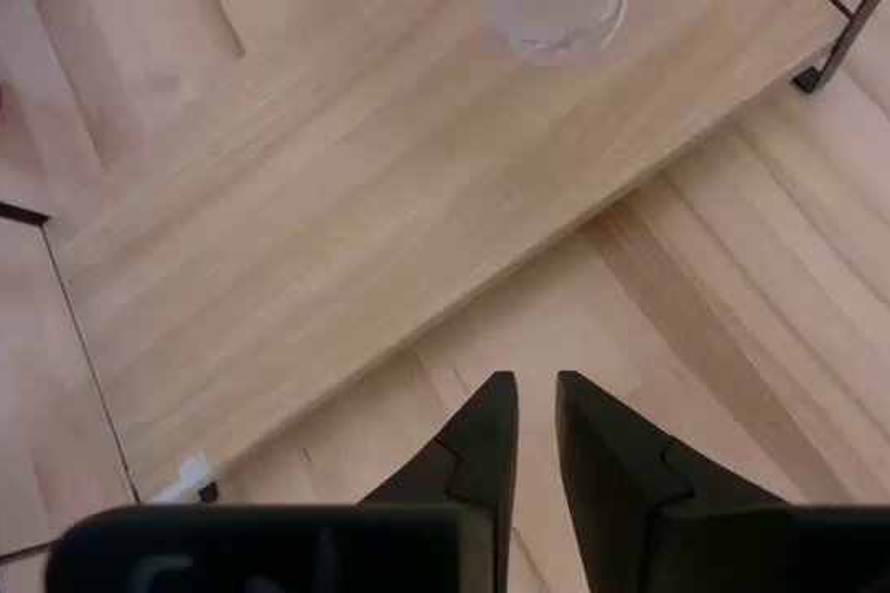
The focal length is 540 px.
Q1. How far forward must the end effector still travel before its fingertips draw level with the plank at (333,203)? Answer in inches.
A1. 7.1 in.

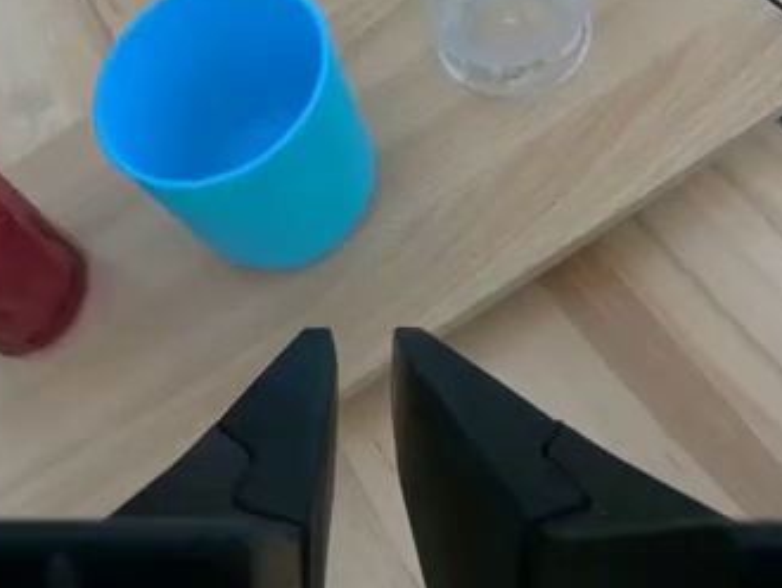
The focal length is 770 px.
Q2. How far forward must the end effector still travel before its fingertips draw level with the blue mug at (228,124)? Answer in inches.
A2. 9.3 in.

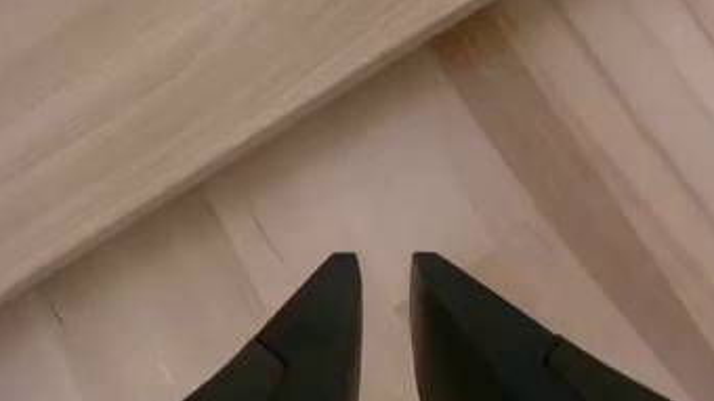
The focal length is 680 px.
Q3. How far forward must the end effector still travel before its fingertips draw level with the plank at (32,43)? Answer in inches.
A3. 6.9 in.

